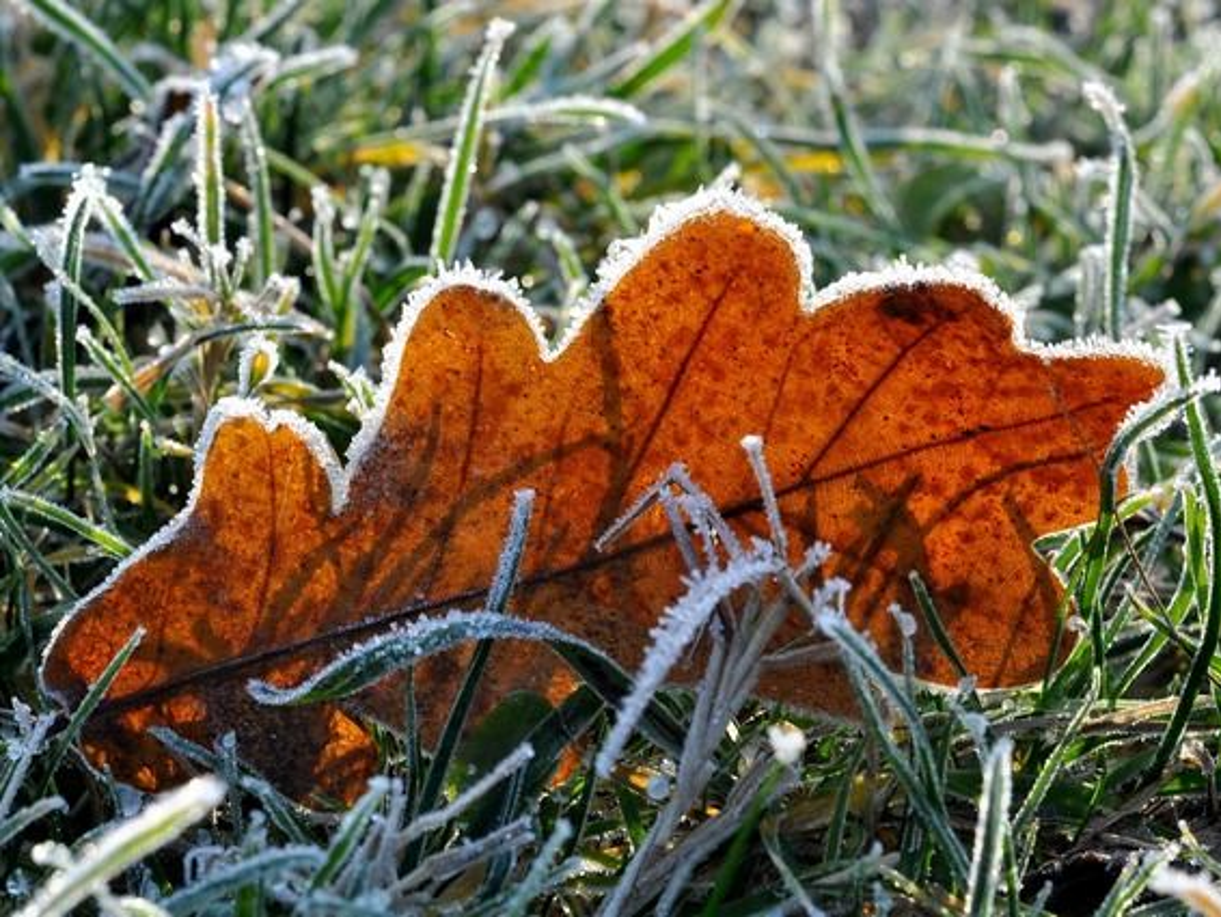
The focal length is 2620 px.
The distance between the lens and the blade of grass bending at (1215, 577) is 22 cm.
Pixel (253, 659) is at a depth of 22 cm.
The camera's distance to the green grass blade at (467, 143) is greater than its distance to the dead leaf fragment at (596, 434) by 6 cm.
Measured from the camera, pixel (592, 555) is 22 cm away.
The depth at pixel (1206, 771) is 22 cm.
Taking depth into account, the blade of grass bending at (1215, 577) and the dead leaf fragment at (596, 434) are 5 cm apart.
